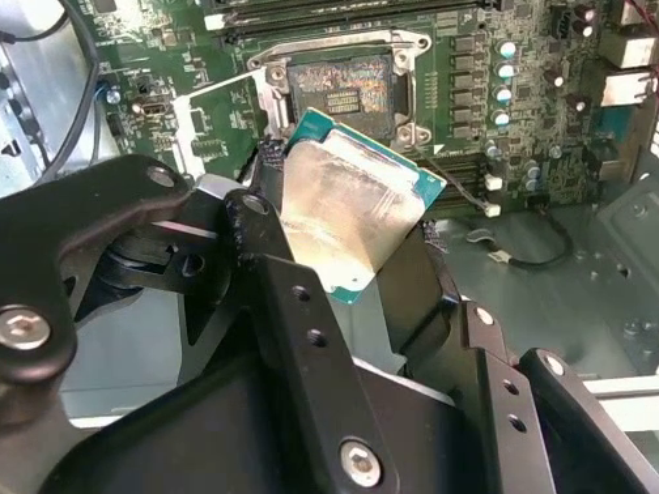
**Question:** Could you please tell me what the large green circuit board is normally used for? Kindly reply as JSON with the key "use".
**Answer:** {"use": "connecting a computer's processor, memory and other components so they can work together"}

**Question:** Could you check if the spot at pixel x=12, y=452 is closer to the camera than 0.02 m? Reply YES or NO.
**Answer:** NO

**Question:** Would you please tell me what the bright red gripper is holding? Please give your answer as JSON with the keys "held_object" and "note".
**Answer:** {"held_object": "a computer processor with a silver metal top", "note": "The gripper is black, not bright red."}

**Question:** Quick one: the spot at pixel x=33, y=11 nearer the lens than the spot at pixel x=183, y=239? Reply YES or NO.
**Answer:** NO

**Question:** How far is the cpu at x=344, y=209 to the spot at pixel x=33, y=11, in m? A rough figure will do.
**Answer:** 0.25 m

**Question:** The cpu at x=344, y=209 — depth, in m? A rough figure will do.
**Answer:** 0.14 m

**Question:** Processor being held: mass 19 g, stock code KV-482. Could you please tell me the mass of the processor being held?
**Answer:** The processor being held has a mass of 19 g.

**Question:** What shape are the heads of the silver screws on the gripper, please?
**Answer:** The silver screw heads are round.

